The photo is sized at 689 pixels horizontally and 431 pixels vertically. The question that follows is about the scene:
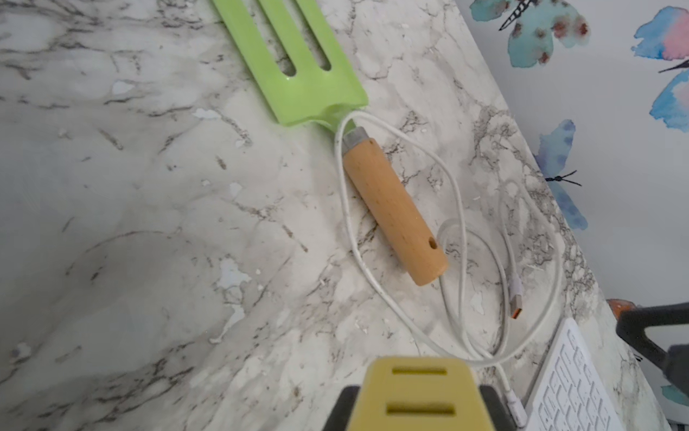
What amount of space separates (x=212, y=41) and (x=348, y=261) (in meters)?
0.124

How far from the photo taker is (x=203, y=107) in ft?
0.581

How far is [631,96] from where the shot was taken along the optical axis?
36.8cm

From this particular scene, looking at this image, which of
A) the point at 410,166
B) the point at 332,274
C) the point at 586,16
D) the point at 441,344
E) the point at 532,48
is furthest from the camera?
the point at 532,48

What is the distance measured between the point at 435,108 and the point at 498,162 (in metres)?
0.095

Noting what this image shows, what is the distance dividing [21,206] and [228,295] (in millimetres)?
68

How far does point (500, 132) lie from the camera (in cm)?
36.4

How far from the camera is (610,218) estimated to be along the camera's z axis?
43.0 centimetres

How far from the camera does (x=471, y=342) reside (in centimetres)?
23.8

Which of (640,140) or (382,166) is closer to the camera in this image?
(382,166)

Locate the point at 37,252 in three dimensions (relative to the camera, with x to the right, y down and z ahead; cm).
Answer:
(-9.2, 1.0, 13.2)

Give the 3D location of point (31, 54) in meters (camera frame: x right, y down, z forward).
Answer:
(-0.107, -0.053, 0.146)

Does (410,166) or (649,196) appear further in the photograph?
(649,196)

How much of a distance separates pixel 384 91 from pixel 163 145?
156 mm

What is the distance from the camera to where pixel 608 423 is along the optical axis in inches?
12.47

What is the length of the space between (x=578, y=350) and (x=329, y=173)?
0.975 ft

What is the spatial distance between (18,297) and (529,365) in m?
0.291

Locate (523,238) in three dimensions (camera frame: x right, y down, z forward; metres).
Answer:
(0.172, 0.021, 0.327)

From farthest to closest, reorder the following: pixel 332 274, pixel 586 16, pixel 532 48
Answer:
pixel 532 48 → pixel 586 16 → pixel 332 274

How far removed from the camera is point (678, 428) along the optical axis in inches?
18.24

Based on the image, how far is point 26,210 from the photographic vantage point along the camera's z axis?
0.133 meters

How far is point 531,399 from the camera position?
25.8 centimetres

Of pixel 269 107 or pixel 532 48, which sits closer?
pixel 269 107
